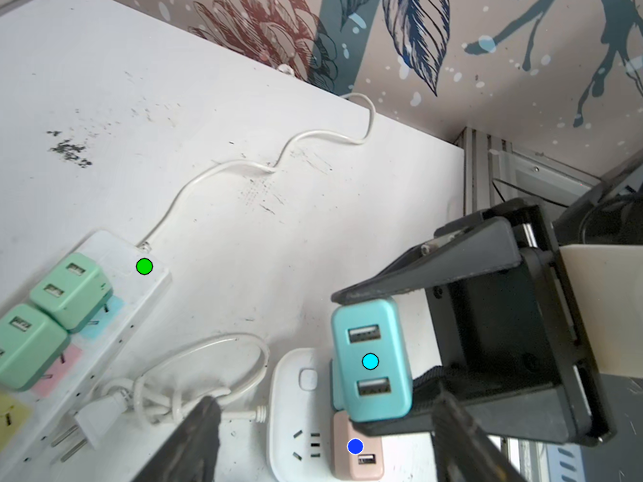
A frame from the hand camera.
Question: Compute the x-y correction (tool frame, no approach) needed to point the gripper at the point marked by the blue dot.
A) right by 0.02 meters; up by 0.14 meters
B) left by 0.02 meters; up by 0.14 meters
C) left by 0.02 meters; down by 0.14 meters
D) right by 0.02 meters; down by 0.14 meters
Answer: D)

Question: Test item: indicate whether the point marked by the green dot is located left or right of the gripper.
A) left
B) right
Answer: A)

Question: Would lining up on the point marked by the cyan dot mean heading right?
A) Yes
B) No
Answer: A)

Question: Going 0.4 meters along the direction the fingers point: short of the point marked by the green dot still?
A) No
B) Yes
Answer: A)

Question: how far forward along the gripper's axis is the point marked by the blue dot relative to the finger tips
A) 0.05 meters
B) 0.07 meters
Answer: B)

